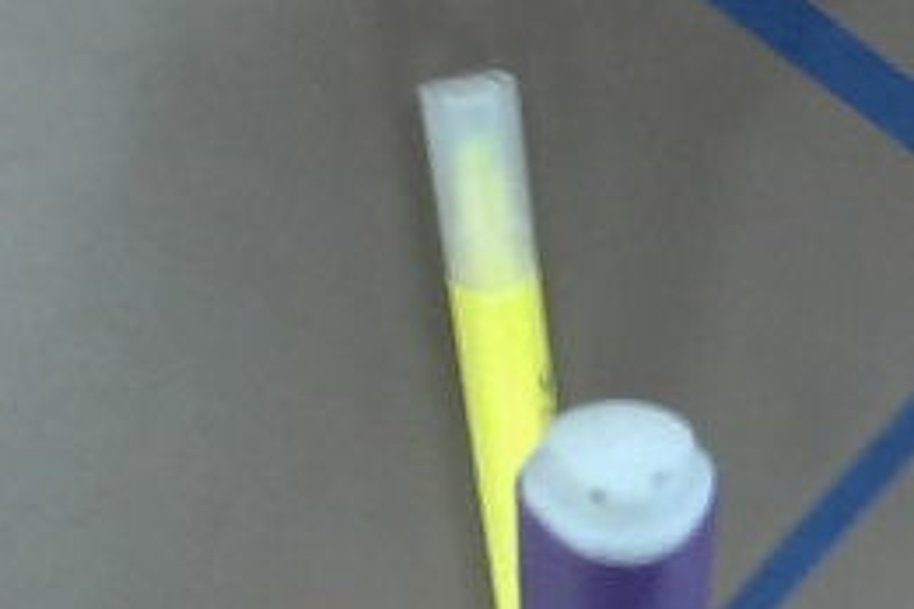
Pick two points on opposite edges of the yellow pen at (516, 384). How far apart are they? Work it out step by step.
Real size: about 1.5 cm
Opposite edges: (465, 392), (551, 379)
Apparent size = sqrt((551 - 465)^2 + (392 - 379)^2) = 87 px
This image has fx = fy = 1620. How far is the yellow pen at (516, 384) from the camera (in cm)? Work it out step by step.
Distance = focal length * real size / apparent size = 1620 * 1.5 / 87 = 27.9 cm
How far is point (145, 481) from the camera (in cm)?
29.3
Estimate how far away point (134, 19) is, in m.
0.260
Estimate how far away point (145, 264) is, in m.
0.277
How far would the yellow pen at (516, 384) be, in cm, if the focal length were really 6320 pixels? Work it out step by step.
Distance = focal length * real size / apparent size = 6320 * 1.5 / 87 = 109.0 cm
